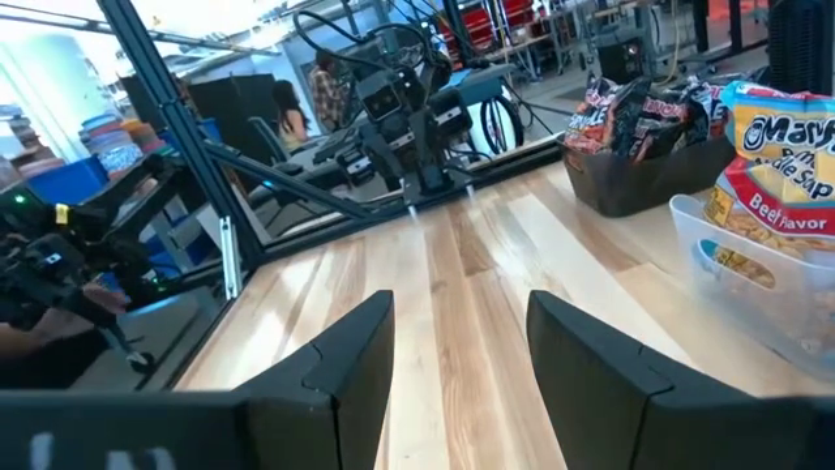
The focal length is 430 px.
How far must the jaws travel forward to reach the level of the black box seen at (619, 187), in inches? -> ~14.8 inches
In this picture, the black box seen at (619, 187) is left of the gripper or right? -> right
